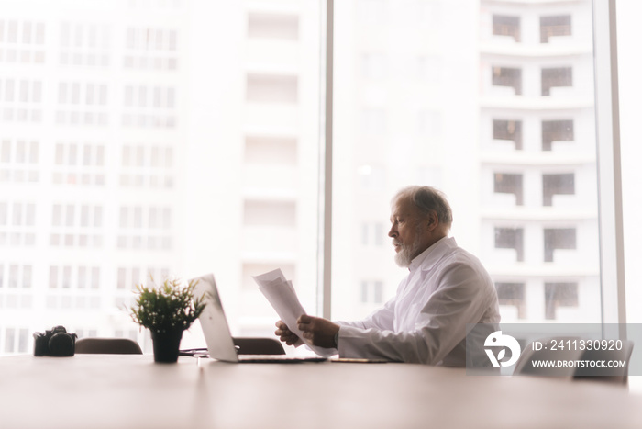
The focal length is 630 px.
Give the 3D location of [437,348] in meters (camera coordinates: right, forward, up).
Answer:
(0.39, 2.12, -0.45)

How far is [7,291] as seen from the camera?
4.28m

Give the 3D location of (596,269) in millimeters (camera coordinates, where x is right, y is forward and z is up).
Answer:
(2036, 4676, -407)

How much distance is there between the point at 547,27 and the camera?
15.6 ft

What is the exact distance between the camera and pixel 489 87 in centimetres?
468

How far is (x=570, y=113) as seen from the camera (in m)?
4.71

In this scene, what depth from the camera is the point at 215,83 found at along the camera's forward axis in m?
4.48

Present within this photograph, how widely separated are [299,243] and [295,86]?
114 cm

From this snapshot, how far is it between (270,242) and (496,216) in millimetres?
1655

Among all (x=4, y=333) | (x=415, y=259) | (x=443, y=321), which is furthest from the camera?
(x=4, y=333)

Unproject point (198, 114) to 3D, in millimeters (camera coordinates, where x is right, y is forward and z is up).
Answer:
(-862, 4453, 703)

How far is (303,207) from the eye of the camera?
457 cm

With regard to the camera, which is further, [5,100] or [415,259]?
[5,100]

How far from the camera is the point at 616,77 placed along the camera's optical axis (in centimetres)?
470

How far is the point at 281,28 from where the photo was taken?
4.61 meters

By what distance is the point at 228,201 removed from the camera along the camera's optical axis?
14.7 ft

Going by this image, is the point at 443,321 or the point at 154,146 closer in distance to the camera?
the point at 443,321

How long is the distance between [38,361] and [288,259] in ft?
8.90

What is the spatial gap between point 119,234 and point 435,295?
2.80 meters

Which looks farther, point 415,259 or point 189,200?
point 189,200

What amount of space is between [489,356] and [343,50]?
2.77 metres

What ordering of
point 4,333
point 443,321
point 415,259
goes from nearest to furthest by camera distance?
point 443,321
point 415,259
point 4,333

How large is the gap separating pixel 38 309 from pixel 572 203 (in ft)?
12.7
